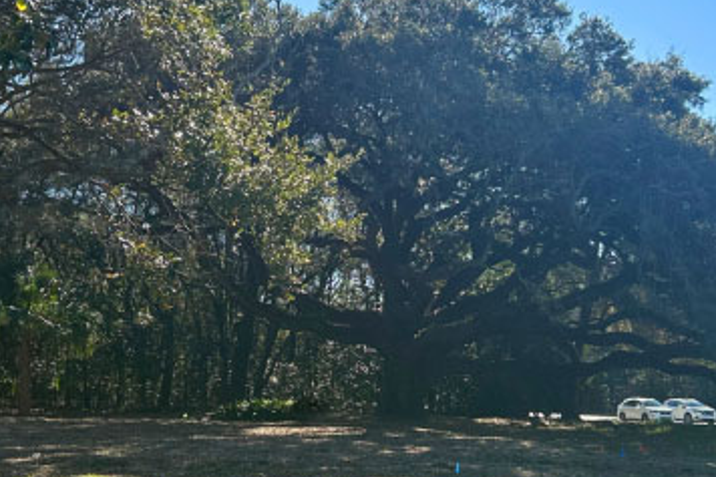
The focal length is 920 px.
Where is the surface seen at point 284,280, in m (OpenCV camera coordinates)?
(-1.54, 0.89, 19.24)

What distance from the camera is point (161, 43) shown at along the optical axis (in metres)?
11.2

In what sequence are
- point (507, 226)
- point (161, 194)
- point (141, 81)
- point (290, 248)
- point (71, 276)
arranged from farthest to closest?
point (507, 226)
point (71, 276)
point (290, 248)
point (161, 194)
point (141, 81)

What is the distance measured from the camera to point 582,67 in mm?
25986

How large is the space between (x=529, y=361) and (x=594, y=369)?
263cm

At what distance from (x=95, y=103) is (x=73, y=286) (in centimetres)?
1093

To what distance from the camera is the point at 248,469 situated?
13.2 metres

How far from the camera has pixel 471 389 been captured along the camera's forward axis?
31808mm

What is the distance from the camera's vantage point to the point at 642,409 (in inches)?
1512

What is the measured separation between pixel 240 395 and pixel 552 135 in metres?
13.2

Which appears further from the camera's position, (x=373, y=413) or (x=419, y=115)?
(x=373, y=413)

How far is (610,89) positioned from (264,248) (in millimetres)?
13325

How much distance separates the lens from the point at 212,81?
1302 centimetres

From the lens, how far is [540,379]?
30.3 m

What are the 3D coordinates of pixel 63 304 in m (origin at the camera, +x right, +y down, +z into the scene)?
(-7.01, 1.58, 21.61)

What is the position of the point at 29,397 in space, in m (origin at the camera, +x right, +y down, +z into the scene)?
(-8.59, 4.15, 23.62)

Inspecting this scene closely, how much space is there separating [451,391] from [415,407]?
12.4 ft

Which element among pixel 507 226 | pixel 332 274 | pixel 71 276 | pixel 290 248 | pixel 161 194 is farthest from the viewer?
pixel 332 274

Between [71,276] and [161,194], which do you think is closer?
[161,194]

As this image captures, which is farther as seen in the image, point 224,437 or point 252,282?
point 252,282

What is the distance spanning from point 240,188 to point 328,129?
12.2 m

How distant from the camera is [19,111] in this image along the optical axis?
42.5 ft

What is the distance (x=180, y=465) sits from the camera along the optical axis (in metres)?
13.3
